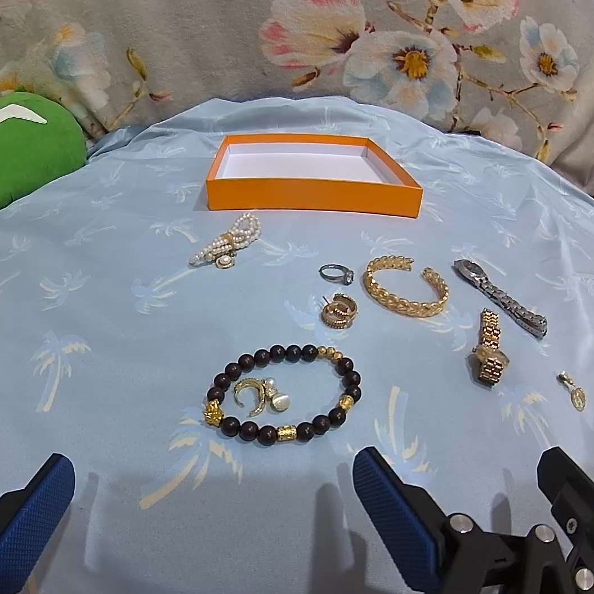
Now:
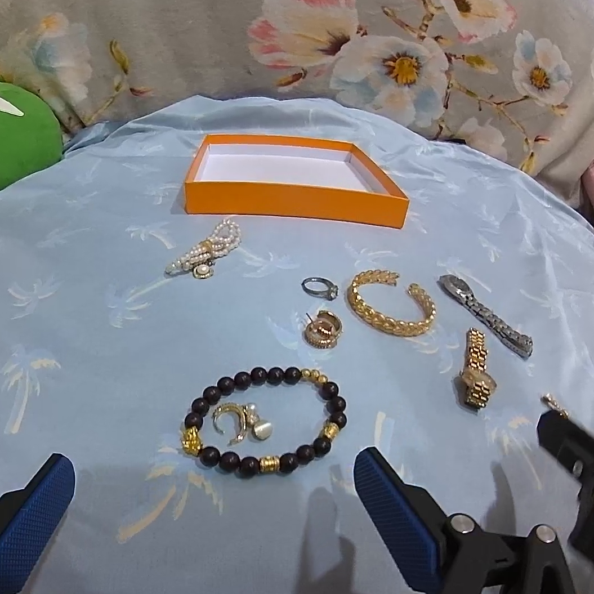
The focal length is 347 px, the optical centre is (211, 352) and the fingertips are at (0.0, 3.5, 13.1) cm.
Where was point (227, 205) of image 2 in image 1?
[247, 200]
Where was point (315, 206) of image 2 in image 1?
[332, 198]
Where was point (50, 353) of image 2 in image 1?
[81, 338]
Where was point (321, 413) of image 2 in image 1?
[337, 387]
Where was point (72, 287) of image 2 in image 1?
[99, 281]
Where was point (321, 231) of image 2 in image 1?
[338, 221]
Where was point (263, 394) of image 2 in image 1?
[282, 369]
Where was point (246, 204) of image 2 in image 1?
[266, 199]
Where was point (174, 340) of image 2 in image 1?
[198, 324]
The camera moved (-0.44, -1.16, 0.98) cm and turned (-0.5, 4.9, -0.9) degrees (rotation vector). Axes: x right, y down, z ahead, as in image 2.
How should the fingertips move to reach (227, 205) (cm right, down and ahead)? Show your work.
Same point in image 1: (247, 200)
Lens distortion: small
With the camera's turn undone = (247, 200) rotated by (0.5, -4.9, 0.9) degrees = (220, 198)
Disparity in x = 220 - 227 = -7 px, too small to triangulate
Depth ≈ 28.5 cm
Right of the camera ≈ 1.4 cm
Down from the camera ≈ -12.9 cm
Offset = (right, down, depth) - fingertips = (1.4, -12.9, 28.5) - (0.0, 3.5, 13.1) = (1.4, -16.4, 15.4) cm
Would the fingertips close on that exact spot? no
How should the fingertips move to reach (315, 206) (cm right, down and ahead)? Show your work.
Same point in image 1: (332, 198)
Lens distortion: too large to triangulate
Depth ≈ 27.5 cm
Right of the camera ≈ 9.0 cm
Down from the camera ≈ -12.7 cm
Offset = (right, down, depth) - fingertips = (9.0, -12.7, 27.5) - (0.0, 3.5, 13.1) = (9.0, -16.2, 14.4) cm
Would the fingertips close on that exact spot? no
